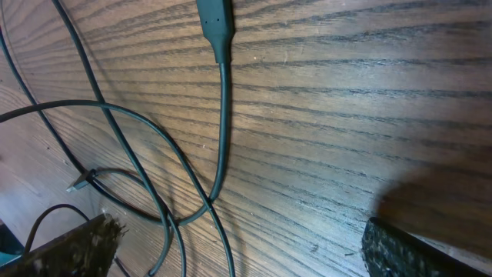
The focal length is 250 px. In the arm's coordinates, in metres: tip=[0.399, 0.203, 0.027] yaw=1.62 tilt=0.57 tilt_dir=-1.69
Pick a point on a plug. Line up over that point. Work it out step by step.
Plug: pixel (223, 30)
Where the gripper would land: (281, 189)
Offset right in the image ~ -0.029 m
Offset up in the image ~ 0.071 m
Image right, in the arm's axes = (cos(yaw), sin(yaw)) = (cos(1.62), sin(1.62)) = (-0.049, 0.999)
Image up, in the arm's axes = (-sin(yaw), cos(yaw)) = (-0.999, -0.049)
Move = offset right * image right + offset up * image up = -0.029 * (-0.049, 0.999) + 0.071 * (-0.999, -0.049) = (-0.070, -0.032) m
New position = tip + move = (0.399, 0.203) + (-0.070, -0.032) = (0.329, 0.171) m
Length of the move = sqrt((-0.070)**2 + (-0.032)**2) = 0.077 m
Already lined up (within 0.02 m)? 0.077 >= 0.02, so no
